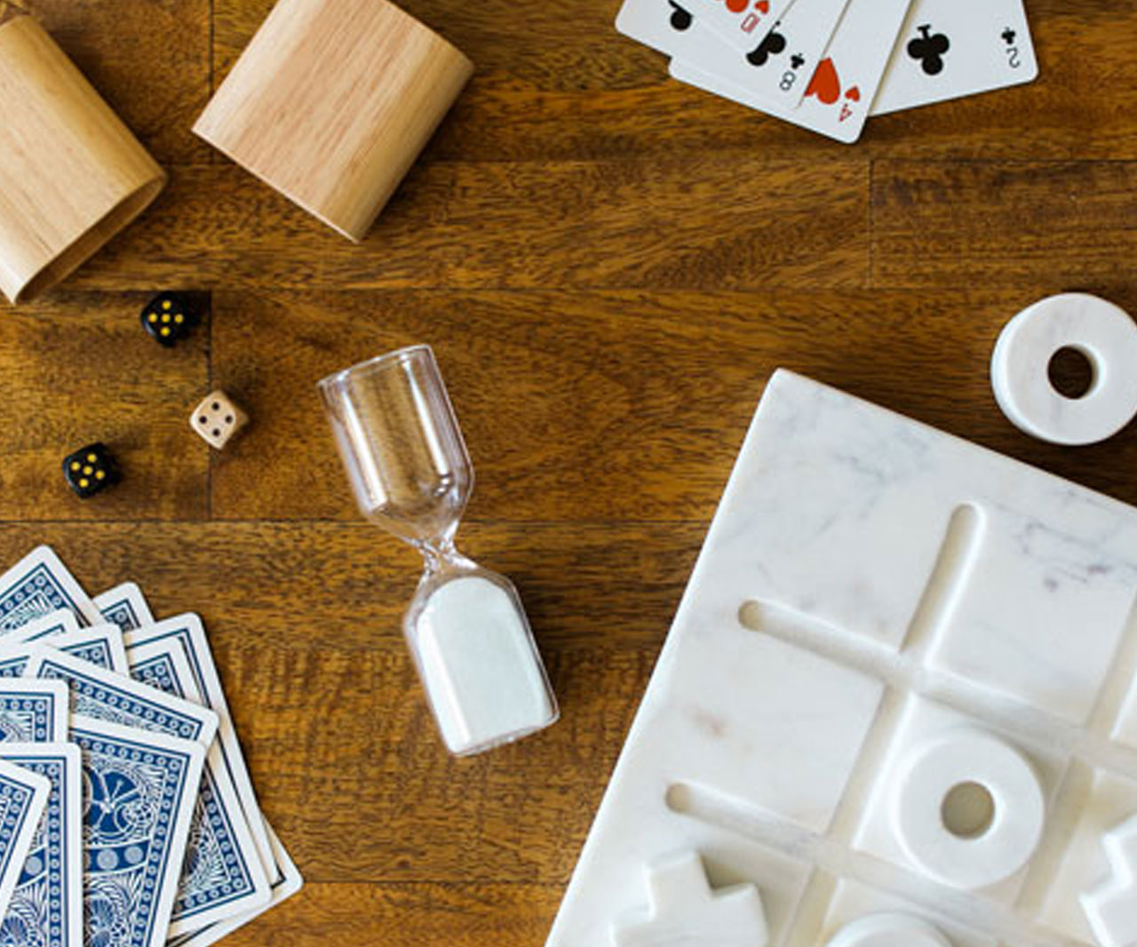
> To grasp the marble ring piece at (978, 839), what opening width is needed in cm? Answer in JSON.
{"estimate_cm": 4.2}
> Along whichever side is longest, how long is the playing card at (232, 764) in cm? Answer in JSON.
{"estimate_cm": 9.2}
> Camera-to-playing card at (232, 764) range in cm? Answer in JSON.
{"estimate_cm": 49.4}
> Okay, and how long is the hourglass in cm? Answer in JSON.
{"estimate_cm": 11.6}
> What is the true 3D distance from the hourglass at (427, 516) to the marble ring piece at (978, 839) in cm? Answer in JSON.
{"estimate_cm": 17.6}
